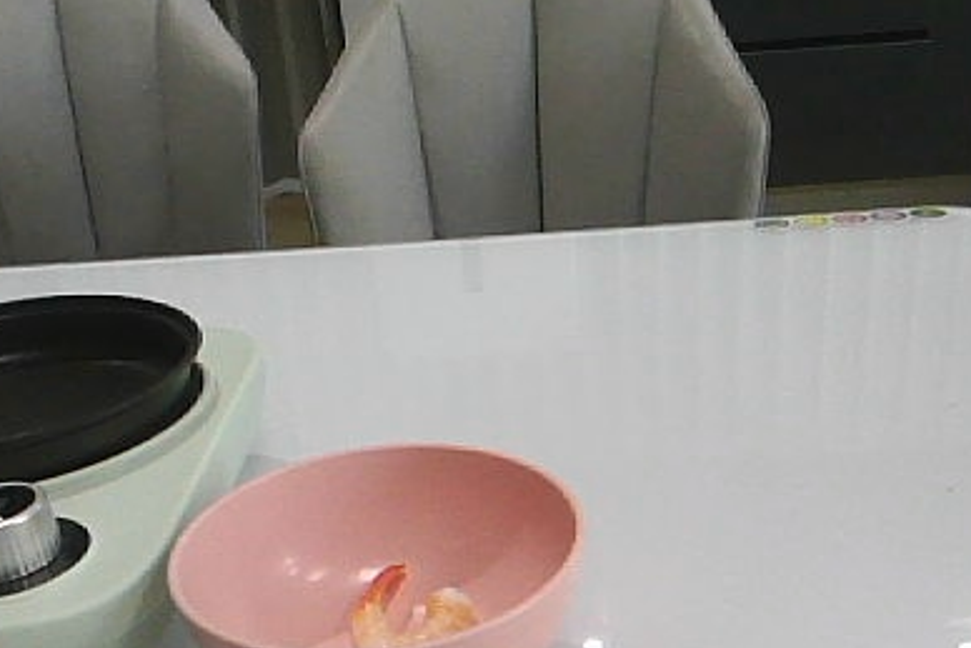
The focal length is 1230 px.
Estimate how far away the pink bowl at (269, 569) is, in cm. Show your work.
Real size ≈ 12.7 cm
Edges: (201, 646), (577, 509)
Size in the image = √((577 − 201)² + (646 − 509)²) = 400 px
Distance = focal length × real size / size in the image = 1230 × 12.7 / 400 = 39.1 cm
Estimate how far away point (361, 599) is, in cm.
44.5
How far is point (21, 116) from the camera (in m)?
1.678
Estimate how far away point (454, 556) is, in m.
0.452
